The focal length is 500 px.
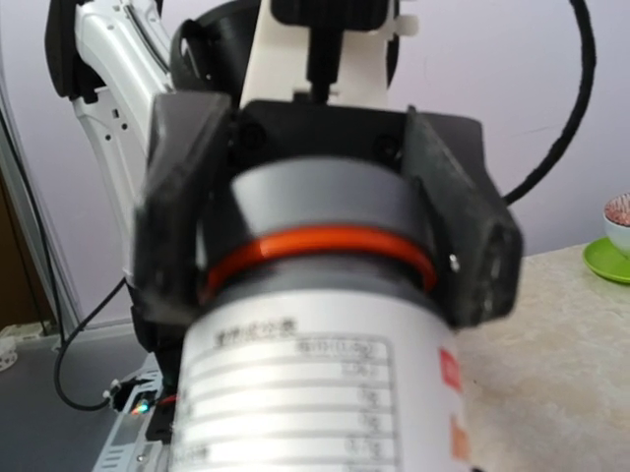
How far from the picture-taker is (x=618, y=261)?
62.6cm

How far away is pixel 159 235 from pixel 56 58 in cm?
39.8

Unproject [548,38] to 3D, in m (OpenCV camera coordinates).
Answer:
(0.347, -0.287, 0.660)

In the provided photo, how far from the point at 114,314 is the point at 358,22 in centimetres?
73.7

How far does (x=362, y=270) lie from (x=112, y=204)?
1.441 feet

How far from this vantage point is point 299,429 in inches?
2.41

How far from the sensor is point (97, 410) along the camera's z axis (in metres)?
0.55

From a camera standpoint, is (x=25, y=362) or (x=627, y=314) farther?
(x=25, y=362)

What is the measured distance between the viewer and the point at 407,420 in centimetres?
6.6

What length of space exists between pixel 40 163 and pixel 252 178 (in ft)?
2.36

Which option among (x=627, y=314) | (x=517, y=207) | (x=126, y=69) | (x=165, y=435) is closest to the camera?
(x=126, y=69)

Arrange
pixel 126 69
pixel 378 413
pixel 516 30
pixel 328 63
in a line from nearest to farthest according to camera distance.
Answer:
pixel 378 413, pixel 328 63, pixel 126 69, pixel 516 30

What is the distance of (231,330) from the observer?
2.87 inches

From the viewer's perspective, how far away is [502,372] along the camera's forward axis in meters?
0.48

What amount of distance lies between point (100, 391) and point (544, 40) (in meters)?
0.77

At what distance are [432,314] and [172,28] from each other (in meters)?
0.66

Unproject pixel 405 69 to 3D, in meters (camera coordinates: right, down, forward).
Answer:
(0.132, -0.232, 0.671)

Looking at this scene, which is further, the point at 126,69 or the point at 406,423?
the point at 126,69

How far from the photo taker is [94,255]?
29.14 inches

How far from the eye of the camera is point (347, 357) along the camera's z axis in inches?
2.66

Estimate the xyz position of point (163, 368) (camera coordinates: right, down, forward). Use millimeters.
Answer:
(-162, 147, 537)

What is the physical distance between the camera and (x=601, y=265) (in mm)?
626

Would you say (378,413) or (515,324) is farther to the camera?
(515,324)
